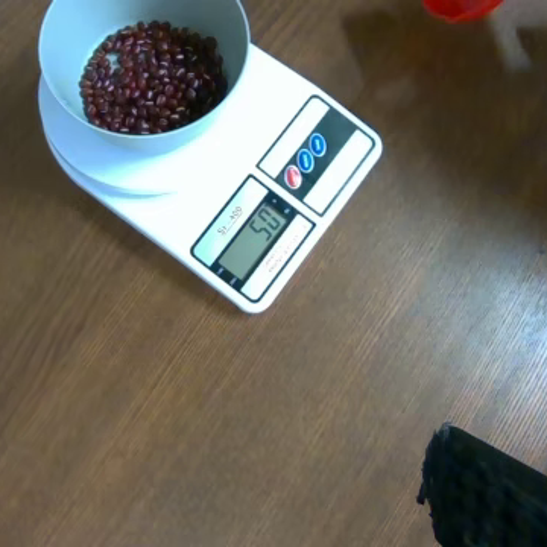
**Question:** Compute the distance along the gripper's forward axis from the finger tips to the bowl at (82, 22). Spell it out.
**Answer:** twenty-seven centimetres

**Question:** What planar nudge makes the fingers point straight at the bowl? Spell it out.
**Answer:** left by seven centimetres; up by eight centimetres

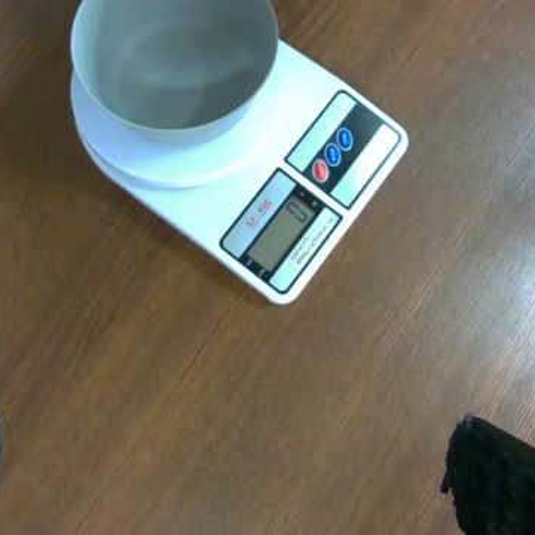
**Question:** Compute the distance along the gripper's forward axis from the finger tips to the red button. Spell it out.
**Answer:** twenty-five centimetres

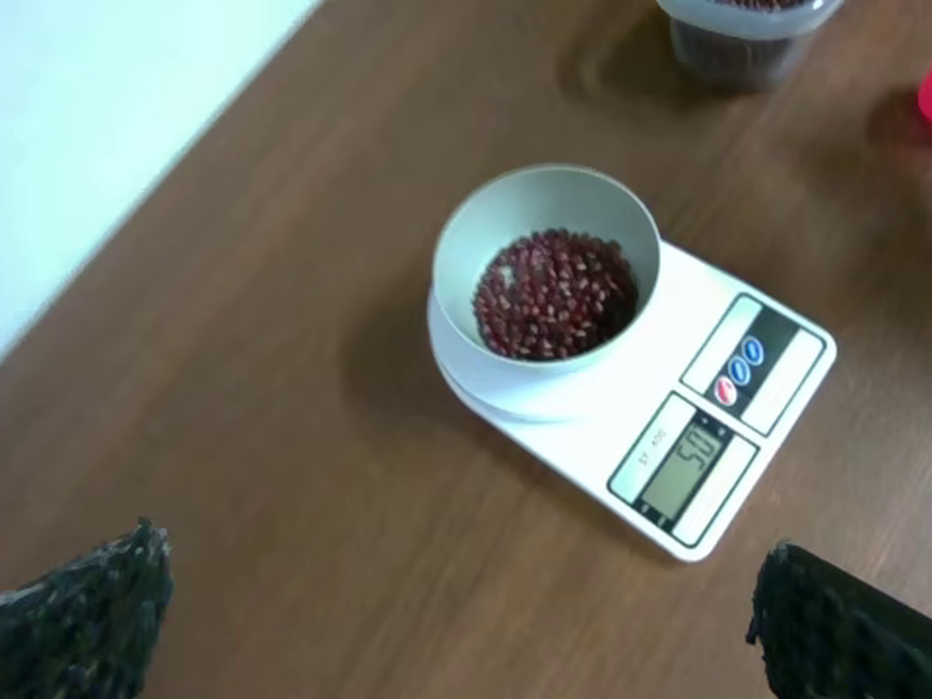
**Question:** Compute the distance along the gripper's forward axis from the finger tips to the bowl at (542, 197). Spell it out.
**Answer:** thirty centimetres

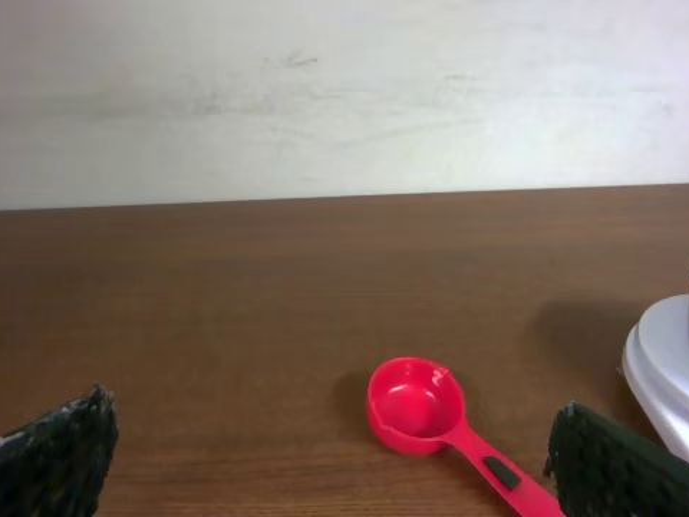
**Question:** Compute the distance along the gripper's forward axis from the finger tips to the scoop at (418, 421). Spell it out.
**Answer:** fifteen centimetres

